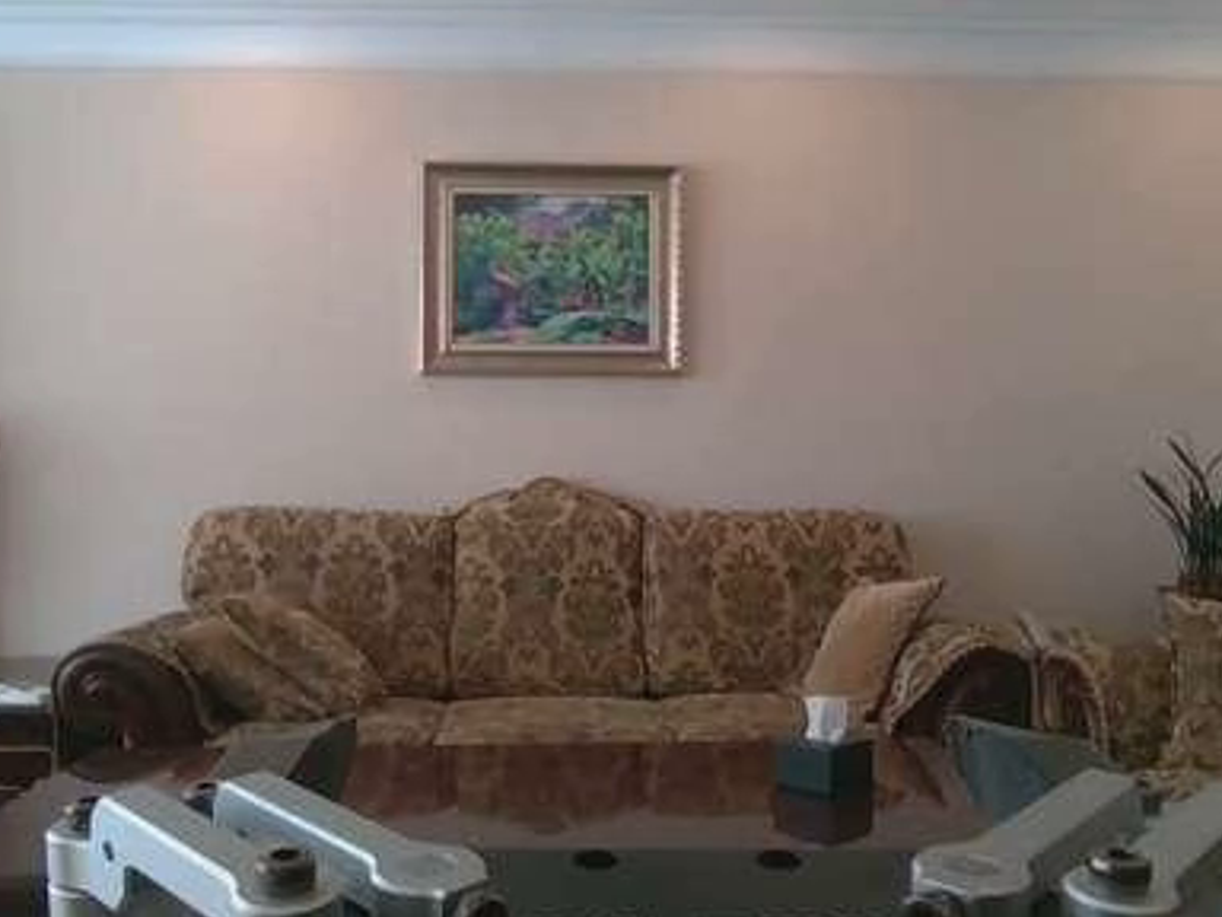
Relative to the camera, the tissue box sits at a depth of 2.1 meters.
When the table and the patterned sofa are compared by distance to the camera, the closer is the table.
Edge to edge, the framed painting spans 0.8 meters.
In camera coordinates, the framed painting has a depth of 3.9 meters.
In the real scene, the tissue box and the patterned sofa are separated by 1.6 meters, point to point.
